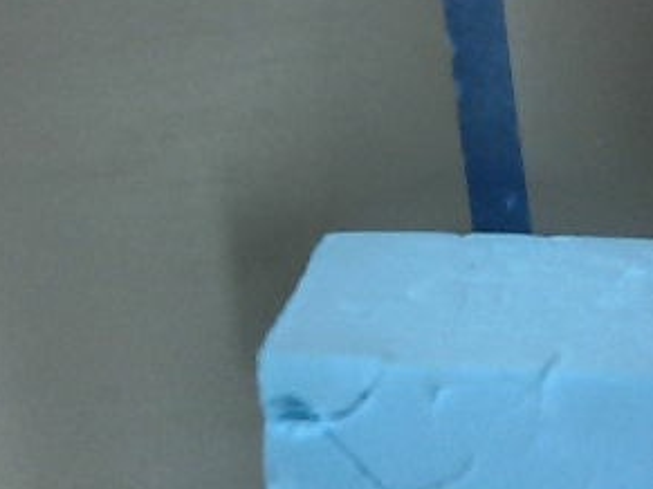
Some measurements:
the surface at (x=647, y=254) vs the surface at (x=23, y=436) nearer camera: surface at (x=647, y=254)
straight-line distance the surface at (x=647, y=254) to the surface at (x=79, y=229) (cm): 11
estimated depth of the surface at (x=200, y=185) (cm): 20
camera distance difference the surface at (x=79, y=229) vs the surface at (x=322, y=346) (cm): 6
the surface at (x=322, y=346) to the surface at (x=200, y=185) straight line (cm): 6
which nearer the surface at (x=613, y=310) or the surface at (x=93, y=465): surface at (x=613, y=310)
